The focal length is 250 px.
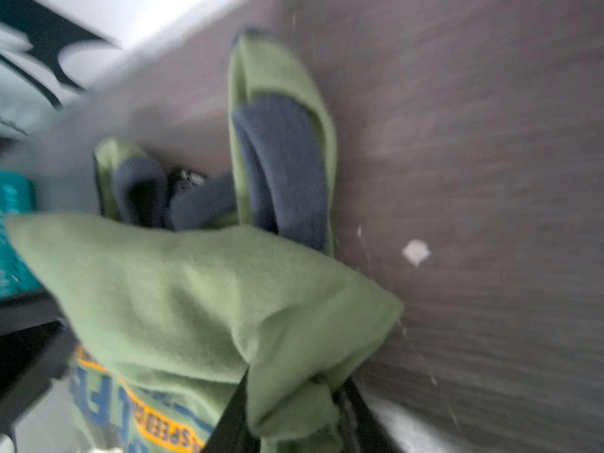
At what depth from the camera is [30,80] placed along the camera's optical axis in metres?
0.26

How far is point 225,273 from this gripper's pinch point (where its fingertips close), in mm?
47

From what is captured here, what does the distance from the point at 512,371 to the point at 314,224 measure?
0.228ft

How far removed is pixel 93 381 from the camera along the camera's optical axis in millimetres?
150

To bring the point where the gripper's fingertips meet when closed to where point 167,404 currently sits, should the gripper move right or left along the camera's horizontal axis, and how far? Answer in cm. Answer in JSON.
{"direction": "left", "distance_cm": 6.3}

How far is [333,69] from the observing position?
0.315 ft

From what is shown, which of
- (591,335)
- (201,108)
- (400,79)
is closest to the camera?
(591,335)

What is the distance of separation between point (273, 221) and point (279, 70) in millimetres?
47

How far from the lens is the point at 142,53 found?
0.18 metres

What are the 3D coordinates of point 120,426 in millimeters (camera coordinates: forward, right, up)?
(142, -101, -104)

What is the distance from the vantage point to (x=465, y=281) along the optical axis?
7.6cm

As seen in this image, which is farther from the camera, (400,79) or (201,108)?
(201,108)

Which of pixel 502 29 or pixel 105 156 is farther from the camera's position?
pixel 105 156

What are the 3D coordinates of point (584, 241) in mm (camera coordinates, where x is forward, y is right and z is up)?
(62, 70, -4)

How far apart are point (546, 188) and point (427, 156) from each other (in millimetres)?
31

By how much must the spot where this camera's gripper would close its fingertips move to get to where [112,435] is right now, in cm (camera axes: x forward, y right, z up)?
(5.2, -11.1, -6.1)

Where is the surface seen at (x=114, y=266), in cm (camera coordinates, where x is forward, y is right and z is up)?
(9.4, -6.9, -1.4)

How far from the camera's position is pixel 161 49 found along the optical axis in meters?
0.17

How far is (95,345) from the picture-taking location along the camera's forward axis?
9.9cm

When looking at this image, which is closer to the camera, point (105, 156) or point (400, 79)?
point (400, 79)

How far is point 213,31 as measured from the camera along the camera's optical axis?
13.4cm

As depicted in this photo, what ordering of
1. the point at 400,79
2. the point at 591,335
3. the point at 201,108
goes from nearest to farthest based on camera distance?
the point at 591,335 → the point at 400,79 → the point at 201,108

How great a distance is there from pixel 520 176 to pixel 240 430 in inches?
3.89

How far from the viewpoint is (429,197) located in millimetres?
81

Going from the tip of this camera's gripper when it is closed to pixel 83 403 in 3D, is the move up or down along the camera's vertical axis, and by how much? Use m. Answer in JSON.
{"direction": "down", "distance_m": 0.050}

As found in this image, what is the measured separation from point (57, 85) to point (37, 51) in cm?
4.7

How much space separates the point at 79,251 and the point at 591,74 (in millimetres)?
165
